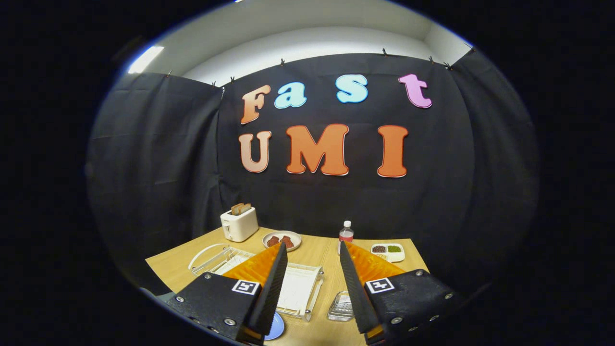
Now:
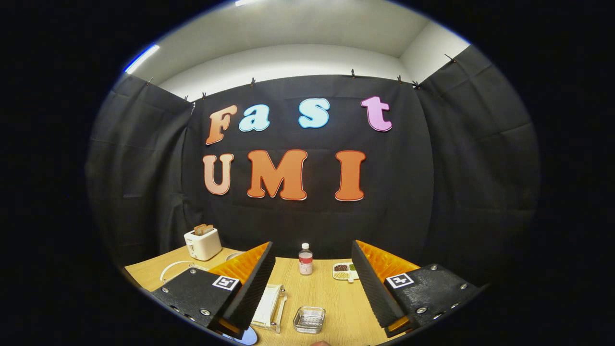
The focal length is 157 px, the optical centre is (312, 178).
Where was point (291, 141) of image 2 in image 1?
[331, 116]
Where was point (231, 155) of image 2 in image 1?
[269, 132]
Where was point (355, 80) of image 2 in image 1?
[389, 58]
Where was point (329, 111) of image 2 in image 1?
[367, 86]
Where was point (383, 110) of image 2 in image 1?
[421, 88]
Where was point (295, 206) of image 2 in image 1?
[337, 181]
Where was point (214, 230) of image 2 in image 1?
[252, 209]
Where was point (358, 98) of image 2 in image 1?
[395, 75]
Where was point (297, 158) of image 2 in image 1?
[338, 132]
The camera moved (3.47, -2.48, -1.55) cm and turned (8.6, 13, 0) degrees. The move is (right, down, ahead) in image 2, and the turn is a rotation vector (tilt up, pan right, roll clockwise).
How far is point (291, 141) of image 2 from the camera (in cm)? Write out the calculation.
Same point in image 1: (331, 116)
Lens distortion: too large to triangulate
Depth ~ 82.9 cm
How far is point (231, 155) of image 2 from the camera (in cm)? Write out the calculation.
Same point in image 1: (269, 132)
Lens distortion: too large to triangulate
Depth ~ 87.8 cm
